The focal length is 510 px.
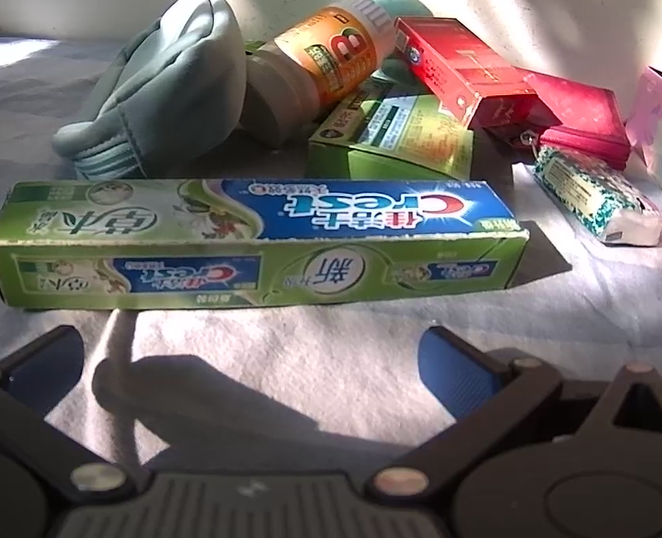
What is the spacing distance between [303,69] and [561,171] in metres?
0.158

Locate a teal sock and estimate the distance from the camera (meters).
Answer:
(158, 91), 0.178 meters

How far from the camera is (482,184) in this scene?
0.221m

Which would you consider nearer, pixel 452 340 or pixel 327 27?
pixel 452 340

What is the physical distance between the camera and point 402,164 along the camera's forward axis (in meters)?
0.233

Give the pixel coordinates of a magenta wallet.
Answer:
[581, 115]

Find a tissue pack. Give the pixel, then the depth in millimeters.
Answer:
(595, 195), 247 millimeters

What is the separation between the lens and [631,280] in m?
0.233

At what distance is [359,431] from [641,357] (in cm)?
13.2

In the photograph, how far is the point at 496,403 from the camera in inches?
3.56

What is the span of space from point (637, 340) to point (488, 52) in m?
0.202

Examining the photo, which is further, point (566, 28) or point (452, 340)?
point (566, 28)

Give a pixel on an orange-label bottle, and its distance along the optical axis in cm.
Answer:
(323, 57), 26.3 cm

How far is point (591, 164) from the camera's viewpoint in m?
0.281

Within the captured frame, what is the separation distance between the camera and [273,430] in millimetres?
149

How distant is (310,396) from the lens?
0.529 ft

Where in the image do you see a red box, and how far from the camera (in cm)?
[460, 71], 27.3 cm

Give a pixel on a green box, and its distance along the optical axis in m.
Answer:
(393, 137), 0.248 m

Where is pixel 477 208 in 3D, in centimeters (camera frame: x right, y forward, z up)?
(6.1, 20.4, 2.3)

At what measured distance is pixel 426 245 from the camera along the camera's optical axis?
0.609 feet

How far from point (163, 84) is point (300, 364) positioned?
115 millimetres

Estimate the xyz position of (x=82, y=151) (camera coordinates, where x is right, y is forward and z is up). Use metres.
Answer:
(-0.101, 0.190, 0.048)

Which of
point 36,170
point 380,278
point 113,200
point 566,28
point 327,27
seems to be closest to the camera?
point 113,200
